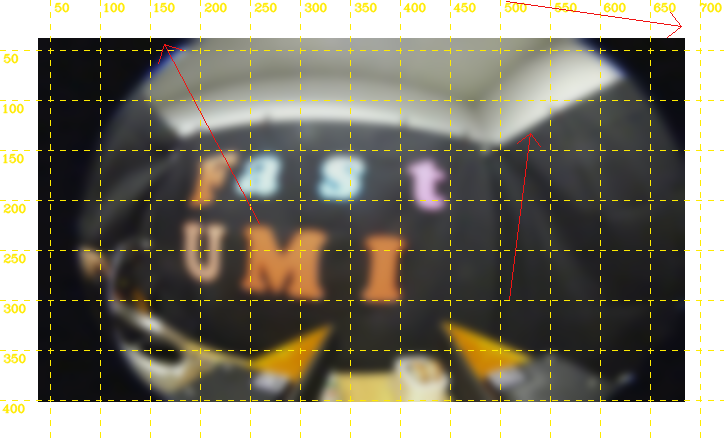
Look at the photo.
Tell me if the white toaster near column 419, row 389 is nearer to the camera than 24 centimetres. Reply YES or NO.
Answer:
NO.
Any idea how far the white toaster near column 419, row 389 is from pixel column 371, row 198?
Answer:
Approx. 81.7 centimetres.
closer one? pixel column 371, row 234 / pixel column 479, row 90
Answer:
Pixel column 371, row 234.
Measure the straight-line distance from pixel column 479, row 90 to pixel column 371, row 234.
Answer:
Approx. 228.3 centimetres.
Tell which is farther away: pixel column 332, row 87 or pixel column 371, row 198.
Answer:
Pixel column 332, row 87.
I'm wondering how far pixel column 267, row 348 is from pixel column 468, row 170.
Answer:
Approx. 141.9 centimetres.
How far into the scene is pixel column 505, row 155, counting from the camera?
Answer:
Approx. 88.6 centimetres.
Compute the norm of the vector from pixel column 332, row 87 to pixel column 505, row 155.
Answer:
Approx. 154.8 centimetres.
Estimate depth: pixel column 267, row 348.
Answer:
Approx. 69.3 centimetres.
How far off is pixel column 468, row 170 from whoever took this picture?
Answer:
Approx. 98.4 centimetres.
